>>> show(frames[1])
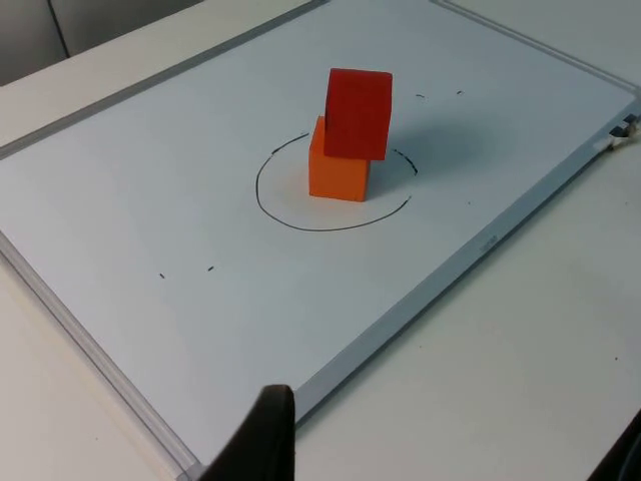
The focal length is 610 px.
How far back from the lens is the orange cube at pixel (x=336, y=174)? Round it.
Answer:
51 cm
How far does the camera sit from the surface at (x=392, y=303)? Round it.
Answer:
47 cm
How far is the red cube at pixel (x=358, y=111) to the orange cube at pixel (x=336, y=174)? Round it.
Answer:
6 cm
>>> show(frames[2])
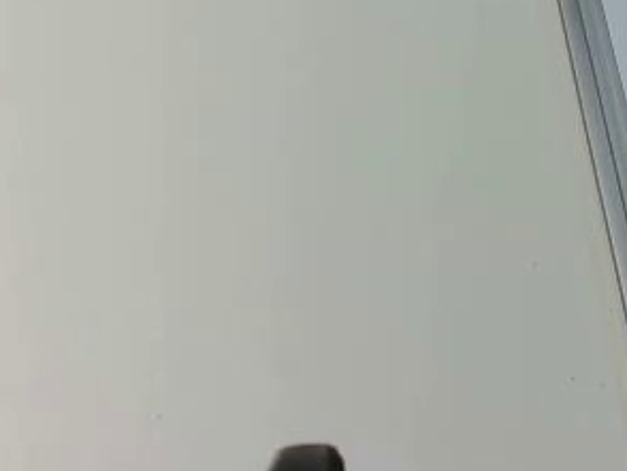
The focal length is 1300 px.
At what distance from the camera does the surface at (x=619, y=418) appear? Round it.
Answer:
43 cm
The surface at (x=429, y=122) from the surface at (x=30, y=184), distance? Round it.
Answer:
16 cm
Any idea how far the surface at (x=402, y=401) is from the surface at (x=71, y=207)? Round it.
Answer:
15 cm
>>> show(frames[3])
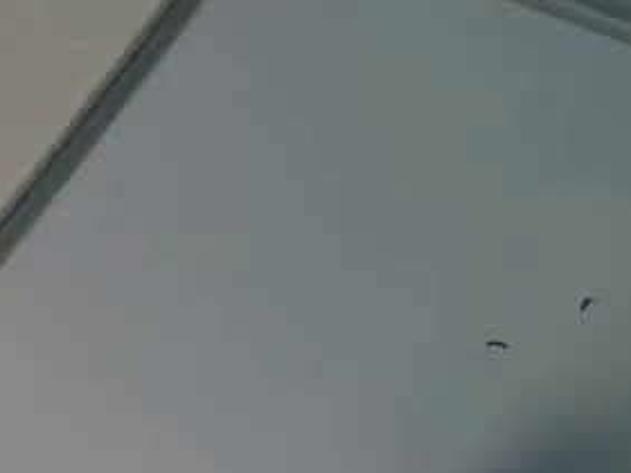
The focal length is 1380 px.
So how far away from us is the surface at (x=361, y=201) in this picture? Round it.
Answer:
61 cm
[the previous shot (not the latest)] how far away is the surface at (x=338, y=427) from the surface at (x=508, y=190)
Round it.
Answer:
12 cm
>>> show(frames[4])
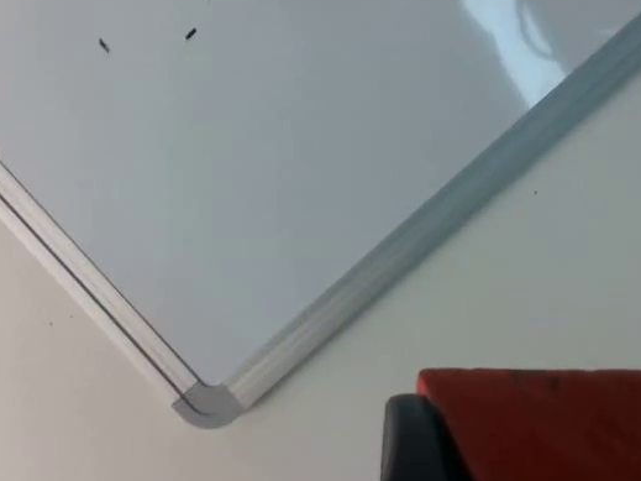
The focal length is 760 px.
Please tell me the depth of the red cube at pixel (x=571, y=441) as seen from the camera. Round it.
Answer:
10 cm
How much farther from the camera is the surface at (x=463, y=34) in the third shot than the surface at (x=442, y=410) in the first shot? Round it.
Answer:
24 cm
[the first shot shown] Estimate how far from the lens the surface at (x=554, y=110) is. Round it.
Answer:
62 cm
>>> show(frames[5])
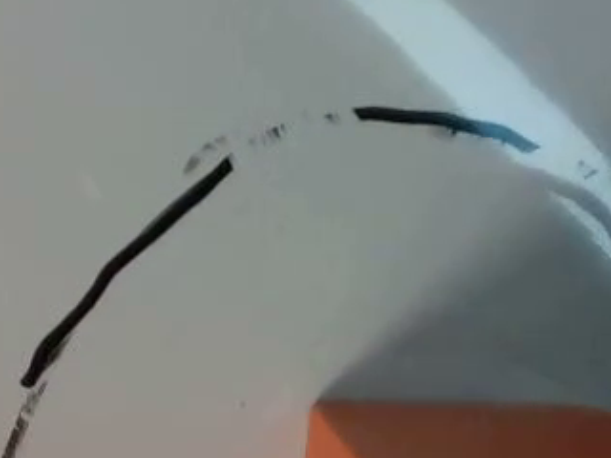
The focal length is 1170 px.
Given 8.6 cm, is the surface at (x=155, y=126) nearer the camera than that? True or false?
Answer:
false
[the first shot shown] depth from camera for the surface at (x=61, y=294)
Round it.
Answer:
47 cm
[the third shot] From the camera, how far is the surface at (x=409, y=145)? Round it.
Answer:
62 cm
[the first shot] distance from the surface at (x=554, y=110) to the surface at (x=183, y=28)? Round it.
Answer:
43 cm
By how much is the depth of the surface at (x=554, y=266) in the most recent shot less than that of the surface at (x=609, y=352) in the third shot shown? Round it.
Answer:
36 cm
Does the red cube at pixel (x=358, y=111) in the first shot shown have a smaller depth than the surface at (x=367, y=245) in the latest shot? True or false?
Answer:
false
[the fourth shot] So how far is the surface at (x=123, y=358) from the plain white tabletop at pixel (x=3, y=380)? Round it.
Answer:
6 cm
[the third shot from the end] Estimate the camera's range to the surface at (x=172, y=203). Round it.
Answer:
62 cm
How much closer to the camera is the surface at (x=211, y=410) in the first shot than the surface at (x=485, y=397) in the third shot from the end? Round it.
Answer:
14 cm
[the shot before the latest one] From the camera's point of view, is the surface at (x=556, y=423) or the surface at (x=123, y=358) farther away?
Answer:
the surface at (x=123, y=358)
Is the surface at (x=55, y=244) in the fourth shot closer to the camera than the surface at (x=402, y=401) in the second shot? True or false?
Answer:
true
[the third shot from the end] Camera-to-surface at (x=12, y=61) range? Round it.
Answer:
69 cm
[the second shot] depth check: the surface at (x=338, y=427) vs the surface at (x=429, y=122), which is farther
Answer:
the surface at (x=429, y=122)
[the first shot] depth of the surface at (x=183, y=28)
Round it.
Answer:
74 cm
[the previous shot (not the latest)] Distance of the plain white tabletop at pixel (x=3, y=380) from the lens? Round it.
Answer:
35 cm
